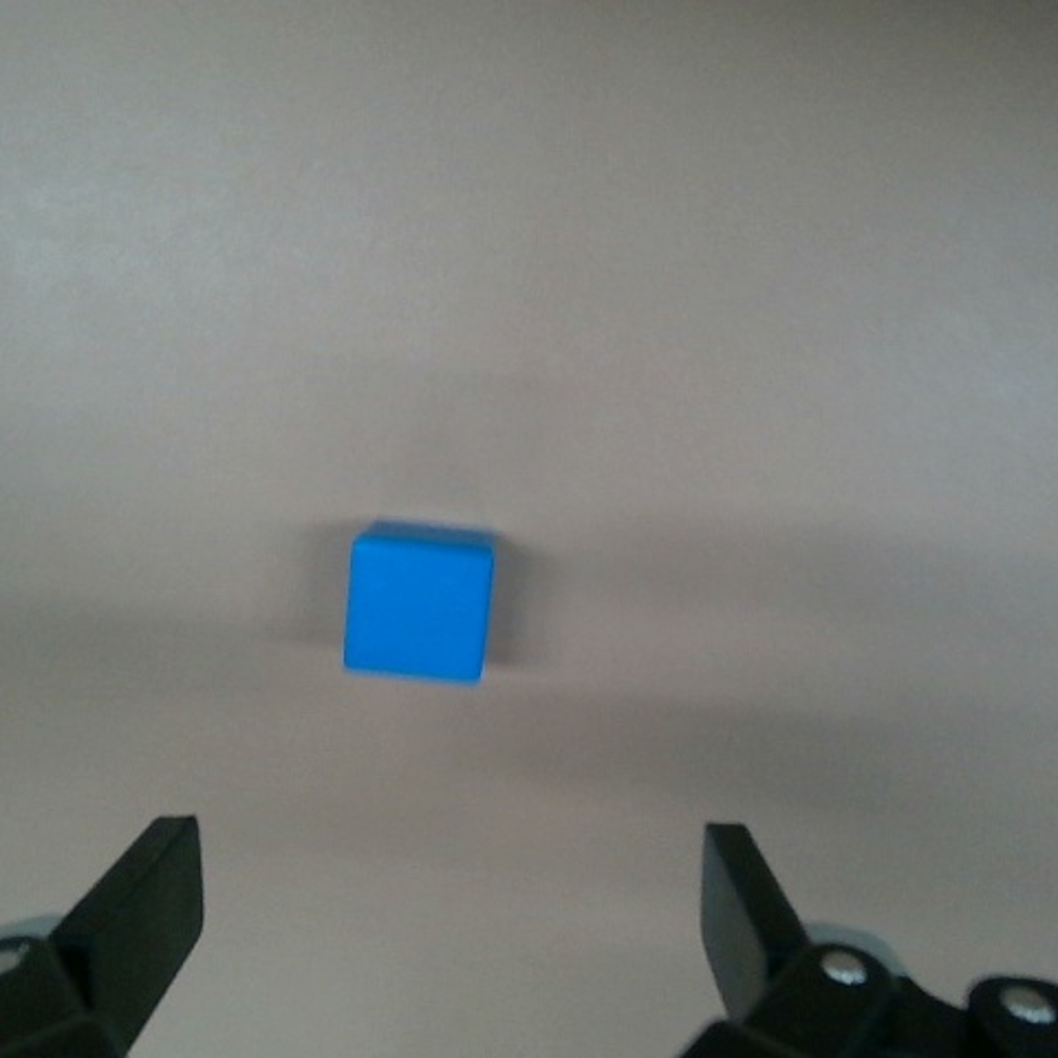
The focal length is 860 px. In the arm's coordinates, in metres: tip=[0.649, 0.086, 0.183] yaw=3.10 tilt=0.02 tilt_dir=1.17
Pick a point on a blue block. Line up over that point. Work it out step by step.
Blue block: at (419, 602)
Where the gripper would land: (485, 644)
Gap right in the picture ≈ -0.023 m
Gap up in the picture ≈ 0.016 m
Picture right, in the arm's axes = (cos(yaw), sin(yaw)) = (cos(3.10), sin(3.10)) = (-0.999, 0.042)
Picture up, in the arm's axes = (-sin(yaw), cos(yaw)) = (-0.042, -0.999)
Move = gap right * picture right + gap up * picture up = -0.023 * (-0.999, 0.042) + 0.016 * (-0.042, -0.999) = (0.022, -0.017) m
Target = tip + move = (0.649, 0.086) + (0.022, -0.017) = (0.671, 0.069) m
Distance to move = sqrt(0.022^2 + (-0.017)^2) = 0.028 m
Lined up already (within 0.02 m)? 0.028 >= 0.02, so no
